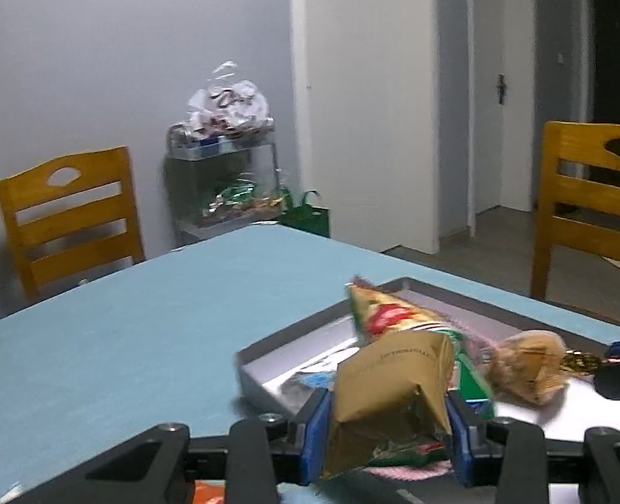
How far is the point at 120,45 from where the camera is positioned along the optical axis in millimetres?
1315

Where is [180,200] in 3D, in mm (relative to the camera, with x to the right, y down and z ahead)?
(-469, -186, 1568)

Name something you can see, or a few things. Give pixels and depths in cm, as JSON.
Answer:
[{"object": "tan wrapped pastry", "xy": [529, 371], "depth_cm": 26.7}, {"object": "grey tray", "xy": [268, 365], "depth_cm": 34.8}, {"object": "teal cloth", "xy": [91, 348], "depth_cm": 44.0}, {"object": "tan snack packet", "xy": [393, 402], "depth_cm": 12.4}]

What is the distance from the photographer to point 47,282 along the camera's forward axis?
1200 millimetres

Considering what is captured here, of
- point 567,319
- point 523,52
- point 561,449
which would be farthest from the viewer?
point 523,52

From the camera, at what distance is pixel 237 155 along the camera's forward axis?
5.337 ft

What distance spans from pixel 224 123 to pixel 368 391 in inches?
52.96

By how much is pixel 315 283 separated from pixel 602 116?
4.031 meters

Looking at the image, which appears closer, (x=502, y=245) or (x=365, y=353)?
(x=365, y=353)

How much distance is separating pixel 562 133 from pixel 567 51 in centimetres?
310.0

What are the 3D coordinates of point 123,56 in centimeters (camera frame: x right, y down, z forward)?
(-65.0, -65.9, 133.2)

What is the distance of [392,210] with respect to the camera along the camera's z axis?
2.593 meters

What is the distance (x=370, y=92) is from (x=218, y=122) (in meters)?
1.162

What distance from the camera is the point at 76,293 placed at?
583 millimetres

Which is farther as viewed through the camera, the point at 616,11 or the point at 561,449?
the point at 616,11

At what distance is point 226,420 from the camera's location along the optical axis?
31.9 centimetres

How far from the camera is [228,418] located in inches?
12.62

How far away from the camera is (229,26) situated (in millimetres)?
1537
